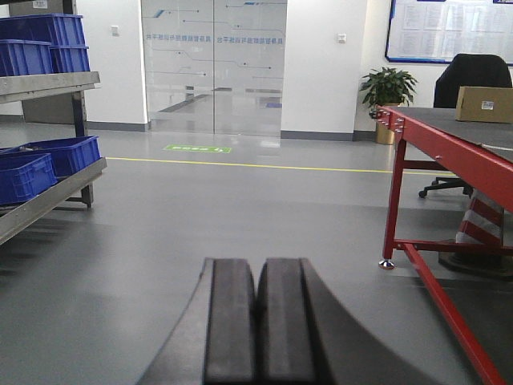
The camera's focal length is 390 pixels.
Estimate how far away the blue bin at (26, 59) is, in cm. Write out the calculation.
Physical size ≈ 14.5 cm
Edges: (26, 41), (26, 74)
Size in pixels = 74 - 41 = 33 px
Distance = focal length × physical size / size in pixels = 390 × 14.5 / 33 = 171.4 cm
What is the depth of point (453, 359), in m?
1.40
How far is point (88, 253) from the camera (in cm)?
204.2
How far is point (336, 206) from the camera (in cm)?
280.9
